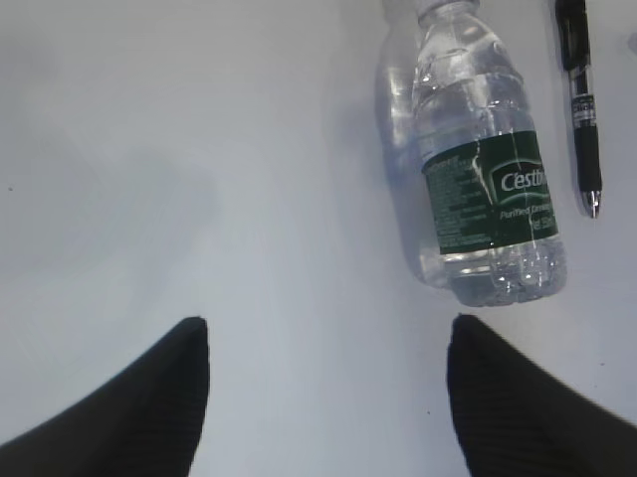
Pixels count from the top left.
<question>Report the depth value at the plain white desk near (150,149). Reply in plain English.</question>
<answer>I'd estimate 29.6 centimeters.</answer>
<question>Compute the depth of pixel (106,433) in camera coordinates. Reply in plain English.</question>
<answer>Roughly 7.2 centimeters from the viewpoint.</answer>
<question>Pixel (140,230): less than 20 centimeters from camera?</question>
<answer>no</answer>
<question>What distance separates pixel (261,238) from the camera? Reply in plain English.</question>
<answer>It's roughly 29.5 centimeters from the lens.</answer>
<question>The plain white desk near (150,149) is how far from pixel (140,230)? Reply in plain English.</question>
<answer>That's roughly 4.9 centimeters.</answer>
